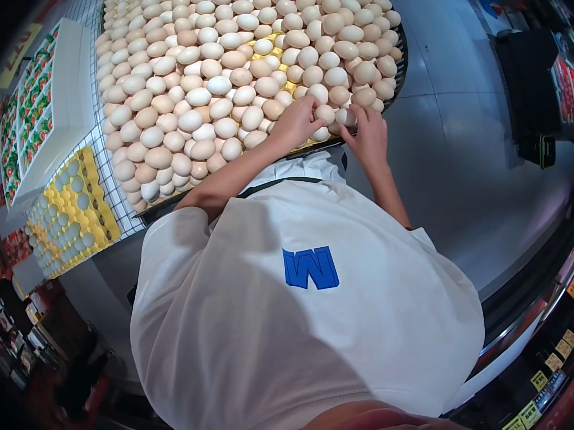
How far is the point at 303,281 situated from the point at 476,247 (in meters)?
2.581

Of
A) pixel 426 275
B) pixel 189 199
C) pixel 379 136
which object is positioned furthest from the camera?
pixel 379 136

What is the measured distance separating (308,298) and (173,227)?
215 millimetres

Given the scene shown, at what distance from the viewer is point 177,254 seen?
0.243 m

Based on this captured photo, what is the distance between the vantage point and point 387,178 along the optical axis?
0.381 m

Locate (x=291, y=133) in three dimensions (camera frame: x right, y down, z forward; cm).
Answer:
(0.7, -13.6, 35.3)

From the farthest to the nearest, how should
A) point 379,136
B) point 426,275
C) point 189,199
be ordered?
point 379,136 > point 189,199 > point 426,275

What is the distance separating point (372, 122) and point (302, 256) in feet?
0.974

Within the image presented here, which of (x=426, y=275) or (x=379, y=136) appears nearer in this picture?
(x=426, y=275)

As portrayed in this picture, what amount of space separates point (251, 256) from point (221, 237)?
53mm

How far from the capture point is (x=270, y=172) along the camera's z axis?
0.413 meters

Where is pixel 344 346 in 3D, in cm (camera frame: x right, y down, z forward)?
(4.4, 10.4, 14.7)

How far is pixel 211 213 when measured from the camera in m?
0.335

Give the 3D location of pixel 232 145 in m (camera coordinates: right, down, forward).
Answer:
(-0.112, -0.140, 0.424)

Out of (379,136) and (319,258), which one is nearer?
(319,258)

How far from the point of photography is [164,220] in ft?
1.014

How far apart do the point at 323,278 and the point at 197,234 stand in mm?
181

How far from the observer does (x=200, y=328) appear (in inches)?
6.45

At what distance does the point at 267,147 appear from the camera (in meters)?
0.359

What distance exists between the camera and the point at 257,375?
0.134 m

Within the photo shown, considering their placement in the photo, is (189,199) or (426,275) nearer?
(426,275)

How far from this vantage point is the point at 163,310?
0.583ft

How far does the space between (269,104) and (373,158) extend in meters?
0.234
